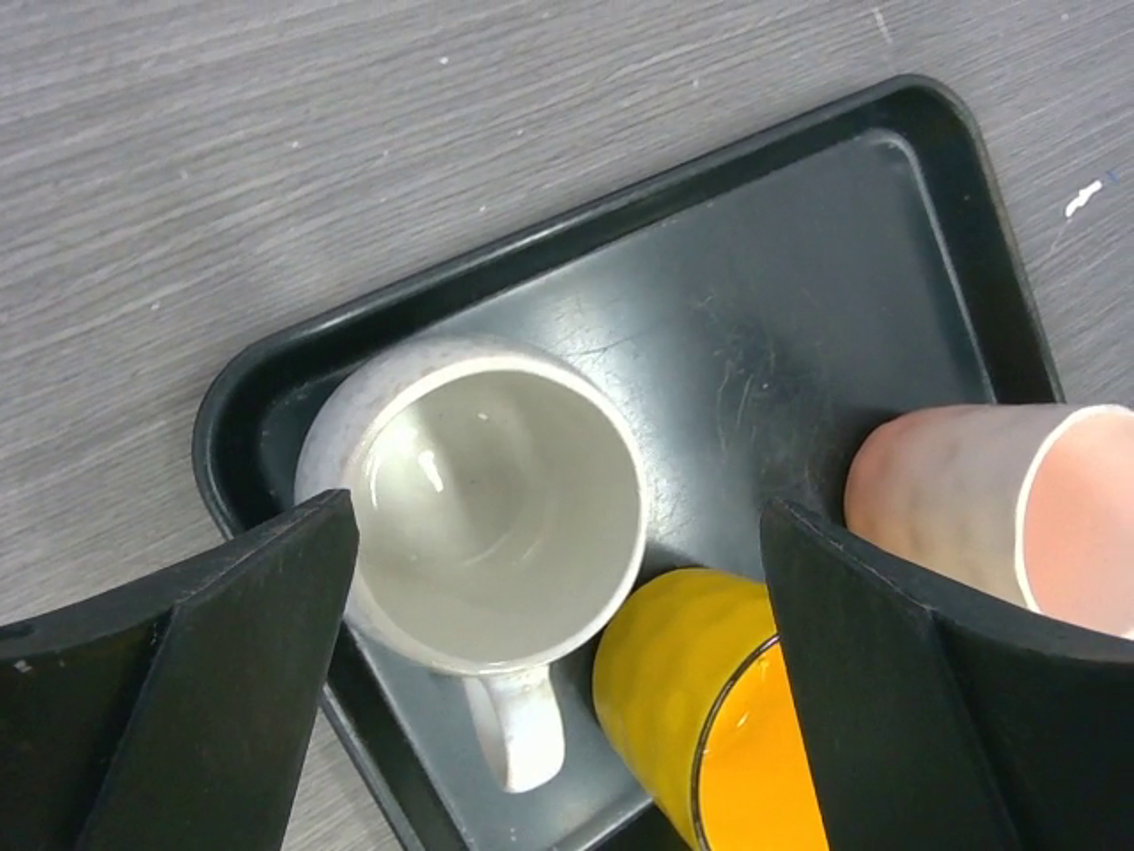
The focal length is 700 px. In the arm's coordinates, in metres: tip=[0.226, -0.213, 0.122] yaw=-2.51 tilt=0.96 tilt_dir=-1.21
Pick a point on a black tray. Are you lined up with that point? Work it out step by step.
Black tray: pixel (812, 282)
Spot straight below the gripper: (459, 482)
Offset right in the image ≈ 0.154 m
Offset up in the image ≈ 0.085 m
Image right, in the arm's axes = (cos(yaw), sin(yaw)) = (cos(-2.51), sin(-2.51)) = (-0.807, -0.590)
Image up, in the arm's axes = (-sin(yaw), cos(yaw)) = (0.590, -0.807)
Move = offset right × image right + offset up × image up = 0.154 × (-0.807, -0.590) + 0.085 × (0.590, -0.807) = (-0.074, -0.159) m
New position = tip + move = (0.226, -0.213) + (-0.074, -0.159) = (0.152, -0.372) m
Distance to move = √((-0.074)² + (-0.159)²) = 0.175 m
Lined up (within 0.02 m)? 0.175 ≥ 0.02, so no
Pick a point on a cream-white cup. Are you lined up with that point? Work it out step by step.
Cream-white cup: pixel (489, 468)
Spot straight below the gripper: (459, 482)
Offset right in the image ≈ 0.010 m
Offset up in the image ≈ 0.005 m
Image right, in the arm's axes = (cos(yaw), sin(yaw)) = (cos(-2.51), sin(-2.51)) = (-0.807, -0.590)
Image up, in the arm's axes = (-sin(yaw), cos(yaw)) = (0.590, -0.807)
Move = offset right × image right + offset up × image up = 0.010 × (-0.807, -0.590) + 0.005 × (0.590, -0.807) = (-0.005, -0.010) m
New position = tip + move = (0.226, -0.213) + (-0.005, -0.010) = (0.221, -0.223) m
Distance to move = √((-0.005)² + (-0.010)²) = 0.011 m
Lined up (within 0.02 m)? 0.011 < 0.02, so yes
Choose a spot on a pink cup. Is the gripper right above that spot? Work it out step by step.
Pink cup: pixel (1001, 497)
Spot straight below the gripper: (459, 482)
Offset right in the image ≈ 0.170 m
Offset up in the image ≈ -0.003 m
Image right, in the arm's axes = (cos(yaw), sin(yaw)) = (cos(-2.51), sin(-2.51)) = (-0.807, -0.590)
Image up, in the arm's axes = (-sin(yaw), cos(yaw)) = (0.590, -0.807)
Move = offset right × image right + offset up × image up = 0.170 × (-0.807, -0.590) + (-0.003) × (0.590, -0.807) = (-0.139, -0.098) m
New position = tip + move = (0.226, -0.213) + (-0.139, -0.098) = (0.087, -0.311) m
Distance to move = √((-0.139)² + (-0.098)²) = 0.170 m
Lined up (within 0.02 m)? 0.170 ≥ 0.02, so no
